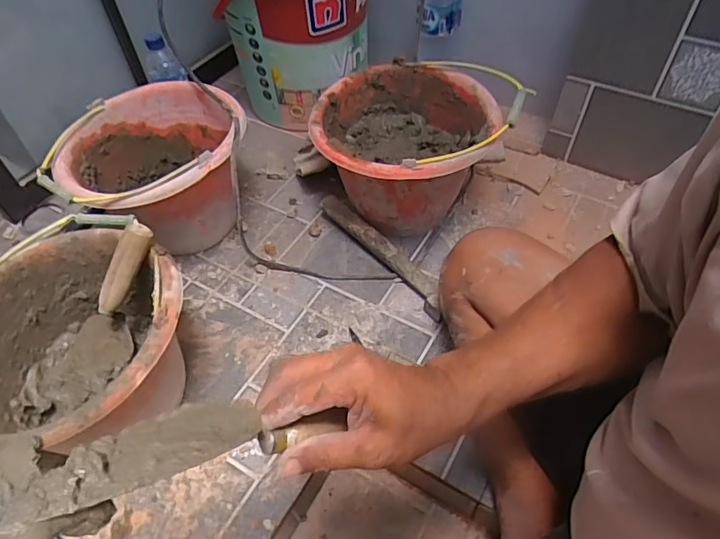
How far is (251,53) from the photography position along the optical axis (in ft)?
3.256

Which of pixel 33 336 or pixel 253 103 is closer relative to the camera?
pixel 33 336

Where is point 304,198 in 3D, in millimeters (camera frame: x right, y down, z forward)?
(-106, -135, 969)

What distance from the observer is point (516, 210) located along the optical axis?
0.936 metres

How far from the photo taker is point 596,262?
422 mm

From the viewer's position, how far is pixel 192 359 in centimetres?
76.3

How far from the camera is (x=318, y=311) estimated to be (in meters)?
0.809

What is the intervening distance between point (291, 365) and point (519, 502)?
0.357 m

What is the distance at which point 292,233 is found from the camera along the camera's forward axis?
36.05 inches

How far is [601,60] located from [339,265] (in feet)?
1.941

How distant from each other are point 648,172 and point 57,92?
47.91 inches

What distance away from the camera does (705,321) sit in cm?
26.1

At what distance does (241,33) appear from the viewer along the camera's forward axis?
0.965 metres

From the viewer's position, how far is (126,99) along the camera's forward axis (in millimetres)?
865

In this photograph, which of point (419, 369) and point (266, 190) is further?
point (266, 190)

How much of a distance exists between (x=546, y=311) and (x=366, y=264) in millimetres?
481

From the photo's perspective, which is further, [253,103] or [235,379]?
[253,103]

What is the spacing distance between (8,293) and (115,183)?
283 millimetres

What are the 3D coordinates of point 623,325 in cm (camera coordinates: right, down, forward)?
(20.5, 4.4, 39.8)

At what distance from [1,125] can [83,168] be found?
0.896ft

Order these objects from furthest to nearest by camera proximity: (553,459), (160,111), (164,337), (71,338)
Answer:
(160,111) > (71,338) > (553,459) > (164,337)

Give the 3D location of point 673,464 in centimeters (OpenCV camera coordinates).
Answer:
(18.5, 11.5, 30.0)

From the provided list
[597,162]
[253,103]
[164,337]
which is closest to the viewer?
[164,337]
